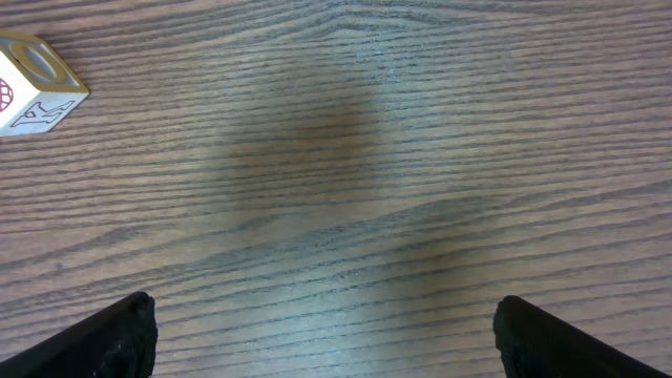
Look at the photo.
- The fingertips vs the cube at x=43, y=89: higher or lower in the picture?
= lower
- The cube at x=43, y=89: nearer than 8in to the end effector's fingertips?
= yes
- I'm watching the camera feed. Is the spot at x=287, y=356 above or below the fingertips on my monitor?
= below
